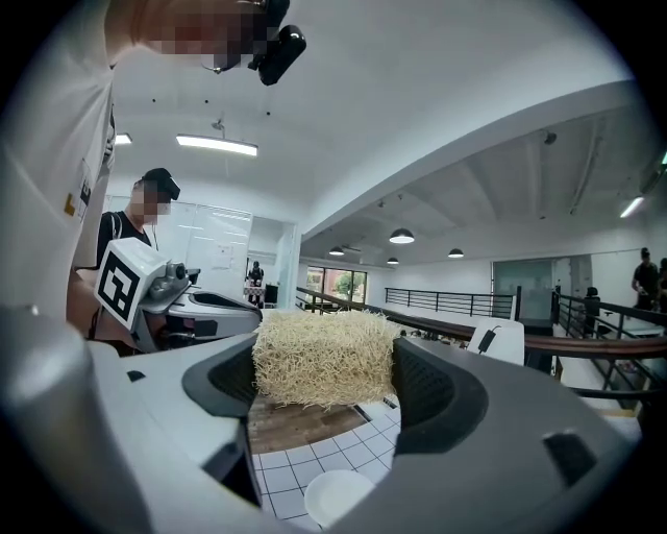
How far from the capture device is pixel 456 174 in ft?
7.92

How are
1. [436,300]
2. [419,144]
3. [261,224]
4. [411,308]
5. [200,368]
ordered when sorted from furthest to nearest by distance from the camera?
[411,308]
[436,300]
[261,224]
[419,144]
[200,368]

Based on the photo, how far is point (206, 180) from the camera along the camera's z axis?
8.250ft

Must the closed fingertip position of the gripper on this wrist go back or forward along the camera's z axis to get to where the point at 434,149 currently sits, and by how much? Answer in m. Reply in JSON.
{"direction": "forward", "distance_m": 0.762}

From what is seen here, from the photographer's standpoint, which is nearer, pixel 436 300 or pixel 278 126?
pixel 278 126

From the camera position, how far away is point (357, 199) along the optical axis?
1757 mm

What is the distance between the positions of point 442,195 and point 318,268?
454.1 centimetres

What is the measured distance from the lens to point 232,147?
5.372ft

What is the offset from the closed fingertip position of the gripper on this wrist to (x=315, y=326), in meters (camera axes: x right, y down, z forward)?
(-0.001, -0.020, -0.028)

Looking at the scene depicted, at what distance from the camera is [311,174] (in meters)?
3.20

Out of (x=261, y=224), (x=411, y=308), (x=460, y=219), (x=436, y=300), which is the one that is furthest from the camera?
(x=411, y=308)

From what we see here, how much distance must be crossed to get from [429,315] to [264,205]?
21.470 ft

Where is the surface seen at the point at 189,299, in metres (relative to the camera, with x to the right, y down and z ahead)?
(-0.157, 0.041, 0.140)

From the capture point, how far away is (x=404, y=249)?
6095mm

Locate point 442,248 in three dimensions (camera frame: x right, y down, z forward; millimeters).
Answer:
(4043, -516, 4976)

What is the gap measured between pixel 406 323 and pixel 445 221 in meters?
4.72

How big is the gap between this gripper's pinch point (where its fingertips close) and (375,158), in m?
1.88

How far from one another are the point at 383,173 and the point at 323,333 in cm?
163.4

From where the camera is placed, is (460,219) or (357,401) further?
(460,219)

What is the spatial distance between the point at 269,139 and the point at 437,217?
469.7cm

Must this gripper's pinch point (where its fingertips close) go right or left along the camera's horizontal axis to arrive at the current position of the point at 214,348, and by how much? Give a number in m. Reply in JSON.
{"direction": "left", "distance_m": 0.042}

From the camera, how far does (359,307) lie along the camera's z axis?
5.043 ft

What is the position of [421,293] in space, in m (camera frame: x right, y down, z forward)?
(3.718, 1.239, 5.834)

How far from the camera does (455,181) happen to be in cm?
261.5

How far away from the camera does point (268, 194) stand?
3060mm

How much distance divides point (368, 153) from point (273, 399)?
209.9 centimetres
